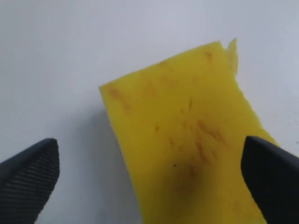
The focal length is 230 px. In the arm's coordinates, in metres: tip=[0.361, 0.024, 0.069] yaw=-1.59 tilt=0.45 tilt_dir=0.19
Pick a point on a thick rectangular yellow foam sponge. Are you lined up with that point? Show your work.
Thick rectangular yellow foam sponge: at (187, 140)
Going straight down, the gripper lands at: (156, 153)
Gap right in the image ≈ 0.021 m
Gap up in the image ≈ 0.008 m
Image right, in the arm's axes = (cos(yaw), sin(yaw)) = (cos(-1.59), sin(-1.59)) = (-0.019, -1.000)
Image up, in the arm's axes = (-sin(yaw), cos(yaw)) = (1.000, -0.019)
Move = gap right * image right + gap up * image up = 0.021 * (-0.019, -1.000) + 0.008 * (1.000, -0.019) = (0.008, -0.021) m
Goal = tip + move = (0.361, 0.024) + (0.008, -0.021) = (0.369, 0.003) m
Length of the move = sqrt(0.008^2 + (-0.021)^2) = 0.022 m
Lined up (within 0.02 m)? 0.022 >= 0.02, so no
